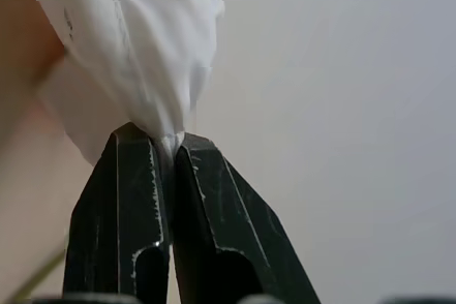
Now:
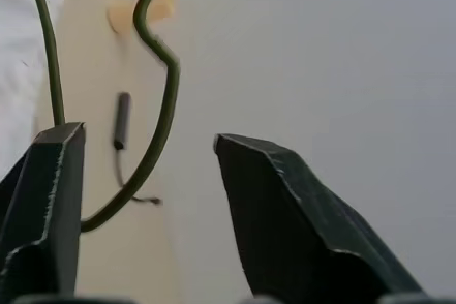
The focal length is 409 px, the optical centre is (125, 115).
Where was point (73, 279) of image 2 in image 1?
on the gripper
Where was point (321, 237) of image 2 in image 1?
on the gripper
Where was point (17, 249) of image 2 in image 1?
on the gripper
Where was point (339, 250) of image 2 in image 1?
on the gripper
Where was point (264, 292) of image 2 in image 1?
on the gripper
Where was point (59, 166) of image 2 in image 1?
on the gripper
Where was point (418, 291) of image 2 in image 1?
on the gripper
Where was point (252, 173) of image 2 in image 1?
on the gripper
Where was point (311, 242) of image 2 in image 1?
on the gripper
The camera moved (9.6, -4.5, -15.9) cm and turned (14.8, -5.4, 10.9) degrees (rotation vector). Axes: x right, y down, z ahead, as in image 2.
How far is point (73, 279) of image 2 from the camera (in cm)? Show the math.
In image 1: it moves with the camera, so can't triangulate
Estimated depth ≈ 7.2 cm
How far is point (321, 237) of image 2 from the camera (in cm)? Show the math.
In image 1: it moves with the camera, so can't triangulate
Estimated depth ≈ 6.1 cm
